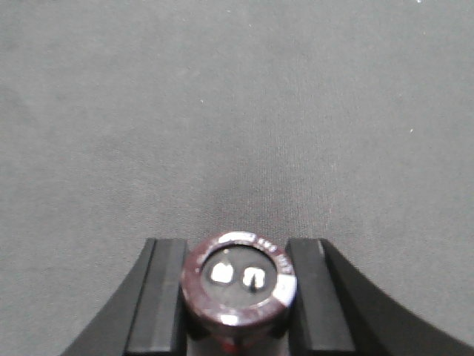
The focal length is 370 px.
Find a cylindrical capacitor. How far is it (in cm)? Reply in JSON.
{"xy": [239, 279], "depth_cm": 8.9}
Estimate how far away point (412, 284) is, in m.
0.323
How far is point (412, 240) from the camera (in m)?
0.345
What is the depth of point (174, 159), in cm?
39.0
